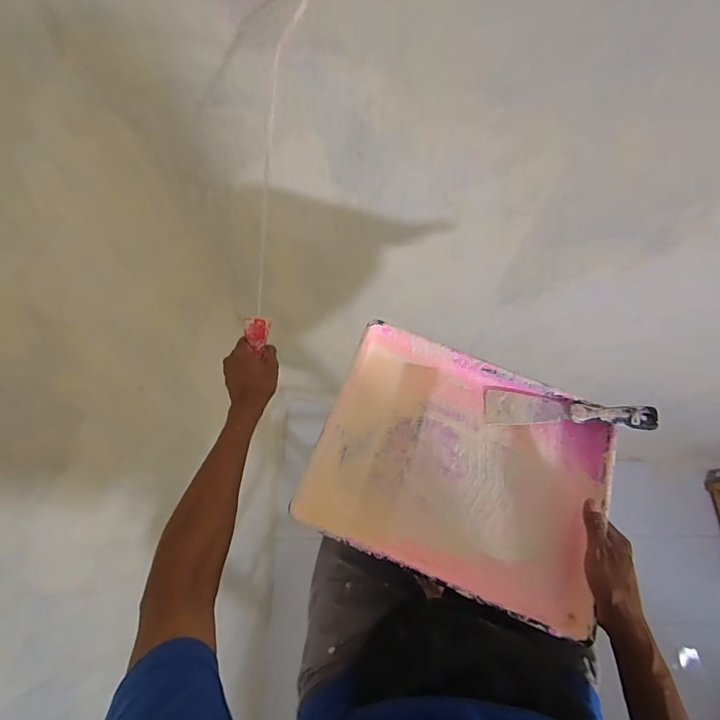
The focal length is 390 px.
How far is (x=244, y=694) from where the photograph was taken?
61.87 inches

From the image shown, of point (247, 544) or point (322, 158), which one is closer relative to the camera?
point (322, 158)

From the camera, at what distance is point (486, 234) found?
862mm

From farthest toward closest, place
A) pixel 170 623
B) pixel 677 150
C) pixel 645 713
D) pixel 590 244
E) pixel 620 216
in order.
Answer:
pixel 590 244 → pixel 620 216 → pixel 677 150 → pixel 645 713 → pixel 170 623

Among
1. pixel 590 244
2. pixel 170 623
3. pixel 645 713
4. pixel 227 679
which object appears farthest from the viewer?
pixel 227 679

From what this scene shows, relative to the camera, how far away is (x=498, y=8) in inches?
19.98

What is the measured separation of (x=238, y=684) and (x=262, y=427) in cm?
101.2

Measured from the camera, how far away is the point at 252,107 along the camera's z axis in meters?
0.683

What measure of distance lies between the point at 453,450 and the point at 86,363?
651mm

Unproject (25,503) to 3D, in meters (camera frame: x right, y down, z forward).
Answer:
(-0.488, 0.210, 0.569)

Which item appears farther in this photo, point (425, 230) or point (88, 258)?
point (425, 230)

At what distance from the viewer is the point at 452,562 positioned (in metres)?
0.457

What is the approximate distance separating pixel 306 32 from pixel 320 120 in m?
0.129

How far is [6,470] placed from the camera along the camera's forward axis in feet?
1.756

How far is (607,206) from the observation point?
75.4 cm

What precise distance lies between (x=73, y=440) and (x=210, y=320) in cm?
60.2

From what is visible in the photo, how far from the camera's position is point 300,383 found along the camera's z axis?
210.0 centimetres

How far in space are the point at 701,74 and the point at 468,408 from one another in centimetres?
57.5

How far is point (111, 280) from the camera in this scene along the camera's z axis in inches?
29.96

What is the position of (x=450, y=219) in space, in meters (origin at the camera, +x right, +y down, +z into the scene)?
(0.196, -0.306, 0.848)

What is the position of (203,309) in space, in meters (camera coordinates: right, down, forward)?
(-0.467, -0.152, 1.164)

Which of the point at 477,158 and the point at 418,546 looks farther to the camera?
the point at 477,158

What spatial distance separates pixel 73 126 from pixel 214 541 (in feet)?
2.309
